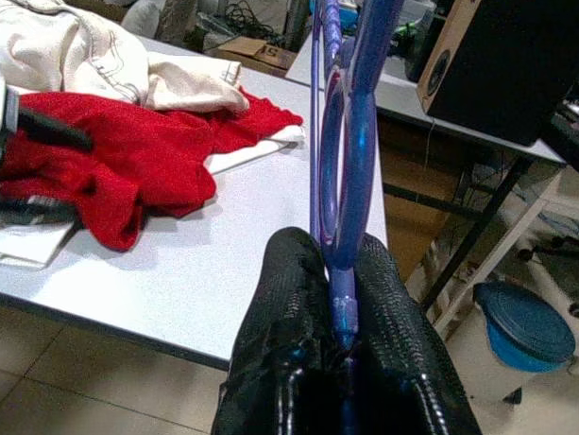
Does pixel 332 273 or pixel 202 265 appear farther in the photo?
pixel 202 265

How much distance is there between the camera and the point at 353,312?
0.067 metres

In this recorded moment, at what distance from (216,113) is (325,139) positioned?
48.9 centimetres

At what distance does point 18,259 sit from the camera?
0.325 meters

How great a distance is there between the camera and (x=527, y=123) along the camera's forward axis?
891 millimetres

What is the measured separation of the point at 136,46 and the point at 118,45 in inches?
0.93

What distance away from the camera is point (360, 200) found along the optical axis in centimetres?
6.5

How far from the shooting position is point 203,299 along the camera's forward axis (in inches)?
13.75

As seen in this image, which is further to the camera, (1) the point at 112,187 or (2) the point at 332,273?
(1) the point at 112,187

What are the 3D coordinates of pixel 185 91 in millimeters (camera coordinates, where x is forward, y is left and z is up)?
(508, 139, 169)

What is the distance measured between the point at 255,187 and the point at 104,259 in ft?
0.679

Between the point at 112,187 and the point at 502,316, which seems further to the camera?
the point at 502,316

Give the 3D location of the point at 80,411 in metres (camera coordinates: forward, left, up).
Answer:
(0.897, 0.486, -0.452)

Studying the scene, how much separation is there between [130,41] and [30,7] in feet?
0.357

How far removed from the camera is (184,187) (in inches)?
15.51

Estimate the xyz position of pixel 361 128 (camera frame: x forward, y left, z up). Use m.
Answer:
(0.060, -0.011, 0.014)

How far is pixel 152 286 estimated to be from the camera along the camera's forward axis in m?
0.346

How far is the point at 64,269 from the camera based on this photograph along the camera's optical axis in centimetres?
33.5

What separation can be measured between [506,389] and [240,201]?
3.705ft

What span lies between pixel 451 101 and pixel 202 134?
0.679m

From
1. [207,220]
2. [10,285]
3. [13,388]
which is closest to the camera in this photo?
[10,285]

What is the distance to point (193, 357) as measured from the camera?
0.312 m

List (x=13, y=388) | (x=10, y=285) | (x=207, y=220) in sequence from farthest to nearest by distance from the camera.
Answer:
(x=13, y=388)
(x=207, y=220)
(x=10, y=285)
